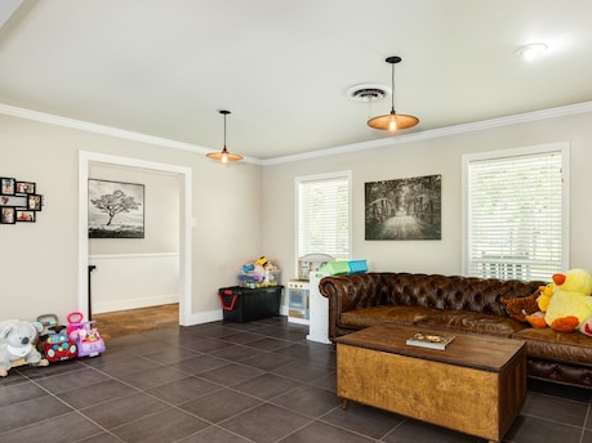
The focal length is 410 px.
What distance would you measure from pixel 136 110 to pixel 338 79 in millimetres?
2237

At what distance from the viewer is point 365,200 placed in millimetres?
5688

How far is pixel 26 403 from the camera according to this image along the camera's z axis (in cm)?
322

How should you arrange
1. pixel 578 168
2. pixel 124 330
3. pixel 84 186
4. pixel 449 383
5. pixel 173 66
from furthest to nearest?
1. pixel 124 330
2. pixel 84 186
3. pixel 578 168
4. pixel 173 66
5. pixel 449 383

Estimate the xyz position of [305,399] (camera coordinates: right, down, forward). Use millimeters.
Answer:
(75, 1401, 3138)

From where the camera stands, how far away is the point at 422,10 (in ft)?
8.11

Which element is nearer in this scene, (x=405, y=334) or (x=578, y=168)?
(x=405, y=334)

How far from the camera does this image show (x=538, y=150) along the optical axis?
4247 millimetres

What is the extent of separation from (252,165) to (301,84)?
11.1 feet

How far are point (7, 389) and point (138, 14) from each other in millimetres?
3229

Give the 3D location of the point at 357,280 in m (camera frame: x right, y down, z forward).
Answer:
(0.73, 0.69, 4.72)

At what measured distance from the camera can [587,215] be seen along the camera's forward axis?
12.9 feet

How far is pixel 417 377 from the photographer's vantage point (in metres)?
2.54

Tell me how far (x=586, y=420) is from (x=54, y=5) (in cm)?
432

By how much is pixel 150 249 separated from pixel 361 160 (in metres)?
4.43

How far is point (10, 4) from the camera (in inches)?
77.2

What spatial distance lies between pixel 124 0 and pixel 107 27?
0.38 m

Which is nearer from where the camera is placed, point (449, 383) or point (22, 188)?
point (449, 383)

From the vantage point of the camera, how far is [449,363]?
2400mm

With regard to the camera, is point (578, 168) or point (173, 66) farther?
point (578, 168)

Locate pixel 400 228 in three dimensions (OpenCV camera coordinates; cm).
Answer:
(138, 10, 530)

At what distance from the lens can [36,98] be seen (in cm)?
412

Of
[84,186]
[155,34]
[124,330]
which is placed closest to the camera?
[155,34]
